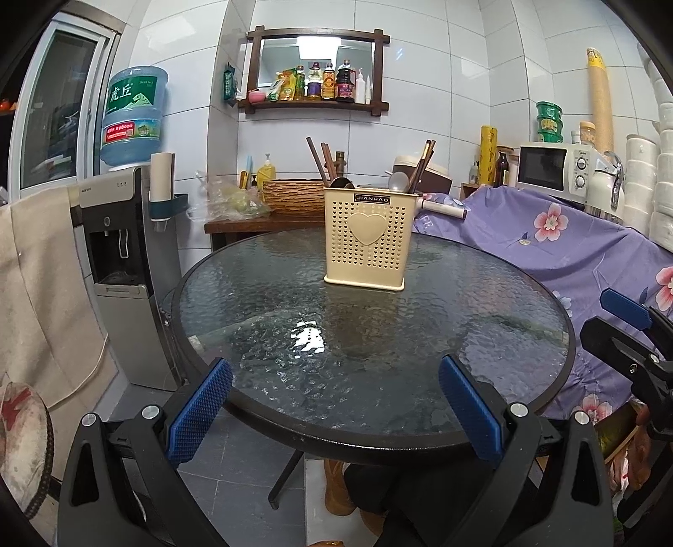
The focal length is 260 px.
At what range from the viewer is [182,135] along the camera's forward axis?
2.562ft

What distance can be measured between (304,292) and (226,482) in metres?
0.769

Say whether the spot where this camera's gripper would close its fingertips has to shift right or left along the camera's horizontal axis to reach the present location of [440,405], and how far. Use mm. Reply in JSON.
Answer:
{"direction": "right", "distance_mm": 95}

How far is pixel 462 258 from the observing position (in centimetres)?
61.0

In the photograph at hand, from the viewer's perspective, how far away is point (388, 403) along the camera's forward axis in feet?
0.681

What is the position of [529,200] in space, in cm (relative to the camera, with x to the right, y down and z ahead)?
(82.1, -34.8, 82.7)

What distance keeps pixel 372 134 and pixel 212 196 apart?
881 mm

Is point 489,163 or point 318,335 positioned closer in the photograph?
point 318,335

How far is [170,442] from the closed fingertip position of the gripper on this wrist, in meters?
0.091

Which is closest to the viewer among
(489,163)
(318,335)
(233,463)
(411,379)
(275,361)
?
(411,379)

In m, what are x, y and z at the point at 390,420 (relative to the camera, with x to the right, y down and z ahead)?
(0.046, 0.114, 0.189)

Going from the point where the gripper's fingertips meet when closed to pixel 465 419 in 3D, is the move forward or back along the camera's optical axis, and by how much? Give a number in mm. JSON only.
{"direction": "back", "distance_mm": 50}

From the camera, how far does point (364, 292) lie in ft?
1.345

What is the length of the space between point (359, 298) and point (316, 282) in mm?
90

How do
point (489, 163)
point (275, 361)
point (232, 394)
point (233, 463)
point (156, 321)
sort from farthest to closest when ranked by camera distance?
1. point (489, 163)
2. point (156, 321)
3. point (233, 463)
4. point (275, 361)
5. point (232, 394)

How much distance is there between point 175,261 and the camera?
37.68 inches

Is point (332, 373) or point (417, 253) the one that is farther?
point (417, 253)

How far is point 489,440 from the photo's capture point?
0.200ft

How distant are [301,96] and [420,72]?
27.94 inches

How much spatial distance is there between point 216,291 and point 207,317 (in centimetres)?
8.0

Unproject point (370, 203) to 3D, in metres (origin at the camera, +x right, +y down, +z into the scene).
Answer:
(0.051, -0.117, 0.365)

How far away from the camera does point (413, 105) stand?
3.769 feet

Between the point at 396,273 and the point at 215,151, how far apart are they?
96.1cm

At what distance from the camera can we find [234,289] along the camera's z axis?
0.402 metres

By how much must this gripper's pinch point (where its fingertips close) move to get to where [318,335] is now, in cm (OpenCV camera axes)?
(-2.0, 2.8, 17.1)

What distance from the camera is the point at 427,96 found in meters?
1.122

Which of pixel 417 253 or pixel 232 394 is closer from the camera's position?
pixel 232 394
